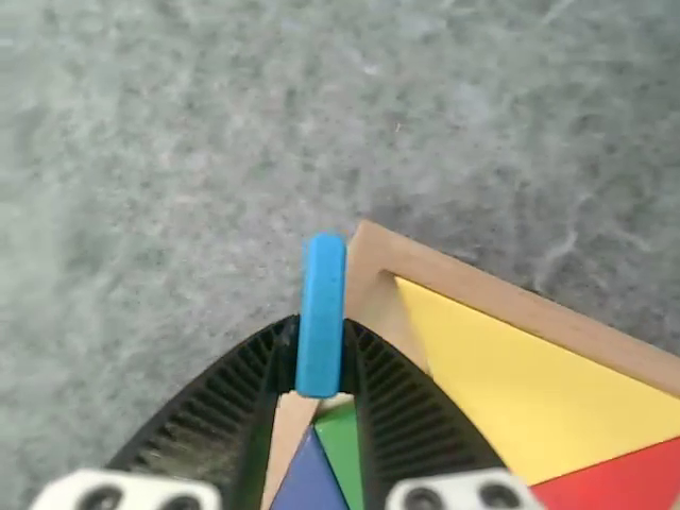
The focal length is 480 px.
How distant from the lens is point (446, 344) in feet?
0.450

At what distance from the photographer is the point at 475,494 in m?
0.075

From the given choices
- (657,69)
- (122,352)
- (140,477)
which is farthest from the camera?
(122,352)

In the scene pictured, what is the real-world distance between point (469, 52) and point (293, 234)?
0.071 m

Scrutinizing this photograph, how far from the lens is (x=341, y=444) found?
0.477ft

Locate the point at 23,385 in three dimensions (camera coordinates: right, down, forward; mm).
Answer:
(-105, 46, 163)

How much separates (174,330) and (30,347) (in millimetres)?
51

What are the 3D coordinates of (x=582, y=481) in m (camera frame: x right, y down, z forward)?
(0.070, 0.066, 0.137)

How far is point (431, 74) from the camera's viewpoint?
0.448 ft

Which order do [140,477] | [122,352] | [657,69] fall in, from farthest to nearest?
[122,352] → [657,69] → [140,477]

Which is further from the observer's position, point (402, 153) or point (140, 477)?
point (402, 153)

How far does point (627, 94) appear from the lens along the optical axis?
13.3 cm

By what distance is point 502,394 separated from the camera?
0.449 ft

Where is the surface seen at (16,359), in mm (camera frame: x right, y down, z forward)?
(-107, 37, 162)

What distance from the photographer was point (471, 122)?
0.450 ft

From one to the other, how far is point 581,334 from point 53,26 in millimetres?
178

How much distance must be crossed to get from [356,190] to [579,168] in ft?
0.206

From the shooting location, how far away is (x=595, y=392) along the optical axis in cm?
13.4

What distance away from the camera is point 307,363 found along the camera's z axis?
10.9 centimetres

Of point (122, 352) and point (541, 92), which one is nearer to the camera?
point (541, 92)

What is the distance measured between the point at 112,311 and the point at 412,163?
0.104 meters
